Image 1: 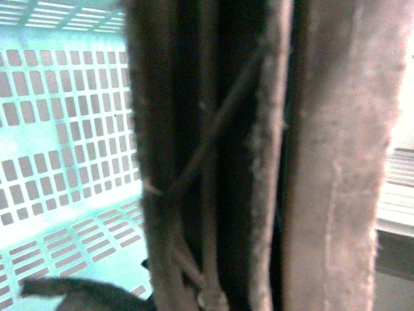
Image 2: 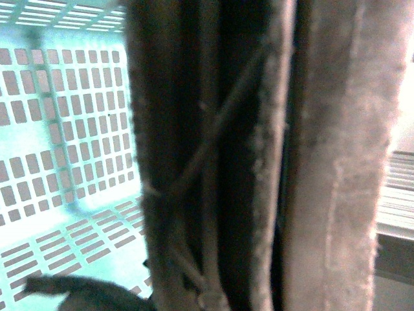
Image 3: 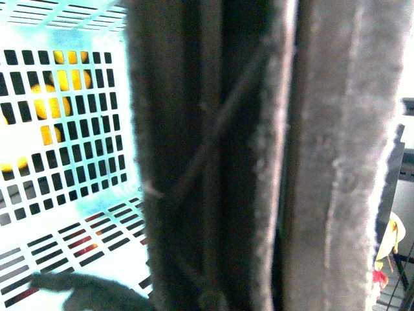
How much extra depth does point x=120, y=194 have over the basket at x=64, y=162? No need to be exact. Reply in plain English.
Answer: Along the optical axis, point x=120, y=194 is offset behind the basket at x=64, y=162 by 6 cm.
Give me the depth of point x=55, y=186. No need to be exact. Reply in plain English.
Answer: The estimated depth of point x=55, y=186 from the camera is 30 cm.
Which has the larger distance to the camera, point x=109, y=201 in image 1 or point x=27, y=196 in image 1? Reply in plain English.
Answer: Of point x=109, y=201 in image 1 and point x=27, y=196 in image 1, the one sitting further away is point x=109, y=201 in image 1.
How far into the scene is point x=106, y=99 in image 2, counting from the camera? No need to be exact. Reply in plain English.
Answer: Measured from the camera, point x=106, y=99 in image 2 is 29 cm away.
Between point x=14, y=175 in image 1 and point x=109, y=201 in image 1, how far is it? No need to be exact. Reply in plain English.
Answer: The real-world distance between point x=109, y=201 in image 1 and point x=14, y=175 in image 1 is approximately 10 cm.
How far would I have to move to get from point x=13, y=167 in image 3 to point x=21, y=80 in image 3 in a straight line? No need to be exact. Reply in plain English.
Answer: The distance separating point x=13, y=167 in image 3 and point x=21, y=80 in image 3 is roughly 9 cm.
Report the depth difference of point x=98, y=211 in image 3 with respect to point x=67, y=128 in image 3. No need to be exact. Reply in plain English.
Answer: The depth gap between point x=67, y=128 in image 3 and the farther point x=98, y=211 in image 3 is 5 cm.
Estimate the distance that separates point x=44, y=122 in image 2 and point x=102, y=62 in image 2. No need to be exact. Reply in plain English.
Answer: As the crow flies, point x=44, y=122 in image 2 to point x=102, y=62 in image 2 is 9 cm.
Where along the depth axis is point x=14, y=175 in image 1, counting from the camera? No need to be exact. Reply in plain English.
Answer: The camera is separated from point x=14, y=175 in image 1 by 25 cm.
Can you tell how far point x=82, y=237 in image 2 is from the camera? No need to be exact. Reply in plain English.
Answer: The distance between the lens and point x=82, y=237 in image 2 is 28 cm.
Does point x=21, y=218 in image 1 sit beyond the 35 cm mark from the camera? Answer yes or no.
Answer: No
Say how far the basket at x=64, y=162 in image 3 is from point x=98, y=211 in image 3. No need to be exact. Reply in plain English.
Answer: In the real scene, the basket at x=64, y=162 in image 3 and point x=98, y=211 in image 3 are separated by 8 cm, point to point.
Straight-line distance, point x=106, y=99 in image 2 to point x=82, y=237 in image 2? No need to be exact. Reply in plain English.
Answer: Straight-line distance, point x=106, y=99 in image 2 to point x=82, y=237 in image 2: 16 cm.
